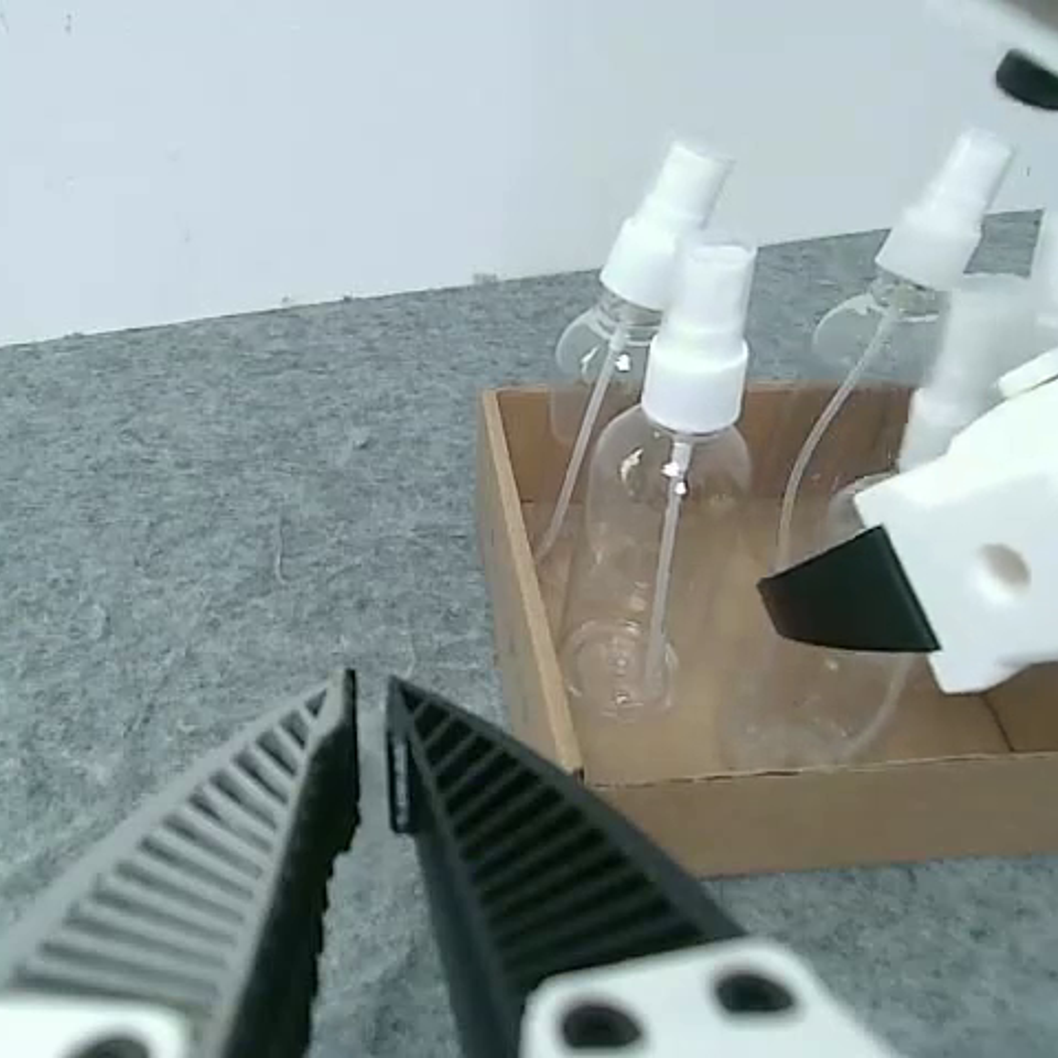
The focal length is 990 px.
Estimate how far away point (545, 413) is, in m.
0.34
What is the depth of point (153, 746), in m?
0.29
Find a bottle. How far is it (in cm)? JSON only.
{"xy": [671, 463], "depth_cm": 24.3}
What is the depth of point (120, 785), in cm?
27.7
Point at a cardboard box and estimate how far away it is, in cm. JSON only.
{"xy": [1023, 765], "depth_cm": 23.7}
